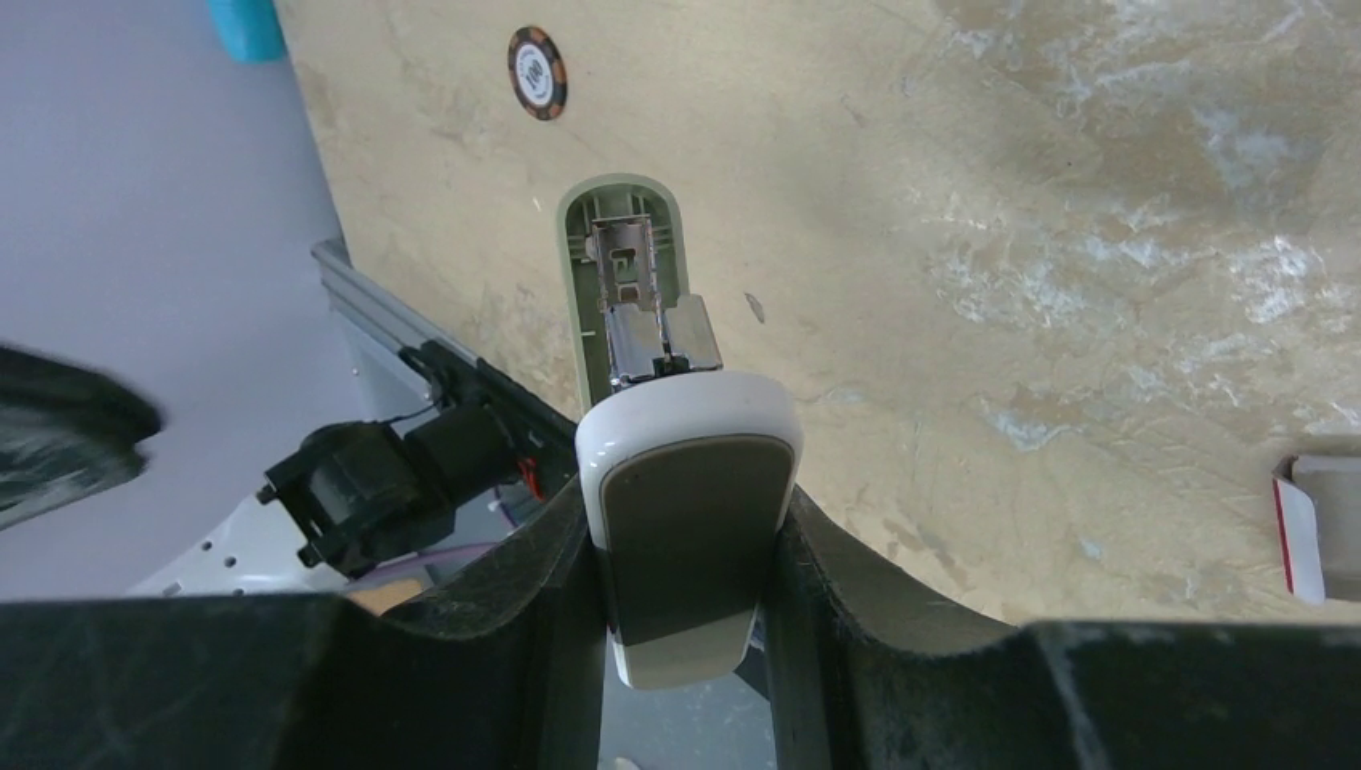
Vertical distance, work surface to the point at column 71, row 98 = 4.9 inches.
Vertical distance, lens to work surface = 8.1 inches.
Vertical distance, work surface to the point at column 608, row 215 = 4.2 inches.
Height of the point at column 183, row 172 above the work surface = 3.1 inches.
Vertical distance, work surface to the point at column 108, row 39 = 3.5 inches.
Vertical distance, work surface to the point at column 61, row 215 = 6.4 inches.
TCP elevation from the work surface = 5.1 inches.
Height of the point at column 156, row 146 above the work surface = 3.5 inches.
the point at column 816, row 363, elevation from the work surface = 0.0 inches.
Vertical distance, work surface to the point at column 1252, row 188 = 0.0 inches.
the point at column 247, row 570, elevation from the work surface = 7.4 inches.
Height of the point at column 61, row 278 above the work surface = 7.1 inches.
